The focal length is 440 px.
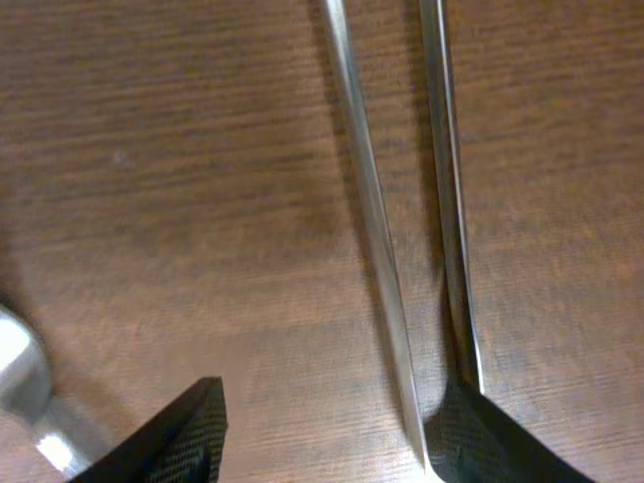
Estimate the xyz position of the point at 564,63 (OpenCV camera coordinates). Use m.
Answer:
(0.080, -0.058, 0.140)

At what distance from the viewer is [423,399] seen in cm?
14.7

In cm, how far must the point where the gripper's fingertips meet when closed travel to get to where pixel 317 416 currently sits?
5.6

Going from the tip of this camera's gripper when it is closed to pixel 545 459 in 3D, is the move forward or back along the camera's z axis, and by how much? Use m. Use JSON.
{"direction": "back", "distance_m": 0.035}

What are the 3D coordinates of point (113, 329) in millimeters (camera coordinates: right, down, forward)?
(-66, 28, 139)

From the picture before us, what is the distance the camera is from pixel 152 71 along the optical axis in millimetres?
134

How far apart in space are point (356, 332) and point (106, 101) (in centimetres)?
10.7

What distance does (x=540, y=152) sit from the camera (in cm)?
14.2

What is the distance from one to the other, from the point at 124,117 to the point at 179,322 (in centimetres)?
6.6

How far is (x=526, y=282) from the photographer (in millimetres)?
145

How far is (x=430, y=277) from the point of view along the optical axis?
14.4cm

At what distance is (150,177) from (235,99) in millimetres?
36

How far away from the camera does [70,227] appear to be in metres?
0.14

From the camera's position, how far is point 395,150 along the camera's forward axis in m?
0.14

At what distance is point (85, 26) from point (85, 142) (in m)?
0.04

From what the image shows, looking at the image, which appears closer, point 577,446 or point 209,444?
point 209,444

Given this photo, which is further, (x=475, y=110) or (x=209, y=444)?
(x=475, y=110)

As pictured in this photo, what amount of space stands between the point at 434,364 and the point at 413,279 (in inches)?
1.17

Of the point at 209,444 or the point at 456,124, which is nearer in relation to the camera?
the point at 209,444

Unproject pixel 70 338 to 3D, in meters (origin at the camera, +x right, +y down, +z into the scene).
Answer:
(-0.080, 0.031, 0.139)

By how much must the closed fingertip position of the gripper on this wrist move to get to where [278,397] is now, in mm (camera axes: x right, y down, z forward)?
(-16, 17, 49)

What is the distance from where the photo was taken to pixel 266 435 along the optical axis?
0.14m

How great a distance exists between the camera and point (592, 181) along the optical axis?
14.4 centimetres

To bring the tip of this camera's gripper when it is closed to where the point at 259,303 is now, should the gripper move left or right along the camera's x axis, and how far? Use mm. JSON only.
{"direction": "left", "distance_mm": 21}

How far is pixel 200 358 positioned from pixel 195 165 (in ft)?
0.20
